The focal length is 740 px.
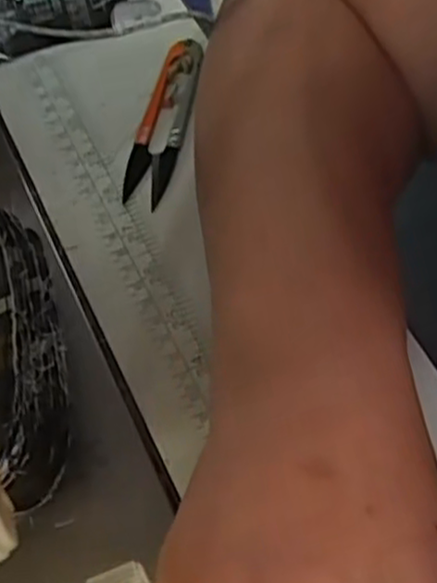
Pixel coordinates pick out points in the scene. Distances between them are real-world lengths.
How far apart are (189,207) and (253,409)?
15.5 centimetres

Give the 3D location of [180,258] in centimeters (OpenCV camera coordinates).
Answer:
(-1.7, -1.4, 33.8)

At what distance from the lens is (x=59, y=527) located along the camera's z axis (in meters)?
0.27

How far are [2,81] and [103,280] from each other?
0.14 metres

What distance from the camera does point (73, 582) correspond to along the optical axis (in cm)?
27.4

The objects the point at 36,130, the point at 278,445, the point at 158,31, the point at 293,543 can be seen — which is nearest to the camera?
the point at 293,543

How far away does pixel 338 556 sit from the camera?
183 millimetres

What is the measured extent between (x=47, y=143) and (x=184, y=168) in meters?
0.07

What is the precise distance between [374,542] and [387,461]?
0.02 m

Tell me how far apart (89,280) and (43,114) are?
10.8 centimetres

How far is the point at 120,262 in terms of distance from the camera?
13.38 inches

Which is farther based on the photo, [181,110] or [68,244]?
[181,110]

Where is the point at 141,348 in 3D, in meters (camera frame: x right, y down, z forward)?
(-0.033, 0.024, 0.316)

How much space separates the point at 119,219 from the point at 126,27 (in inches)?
4.81

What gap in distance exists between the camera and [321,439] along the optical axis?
0.20 meters

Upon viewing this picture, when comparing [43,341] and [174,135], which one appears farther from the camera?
[174,135]

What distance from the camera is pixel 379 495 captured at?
0.635ft

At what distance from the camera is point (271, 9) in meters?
0.31

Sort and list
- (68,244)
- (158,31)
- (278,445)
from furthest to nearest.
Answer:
1. (158,31)
2. (68,244)
3. (278,445)

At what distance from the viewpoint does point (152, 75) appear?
1.382ft

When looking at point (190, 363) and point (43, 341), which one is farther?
point (190, 363)

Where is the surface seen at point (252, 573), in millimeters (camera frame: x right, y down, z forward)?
(9, 71, 181)

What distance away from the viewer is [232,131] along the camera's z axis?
0.31m
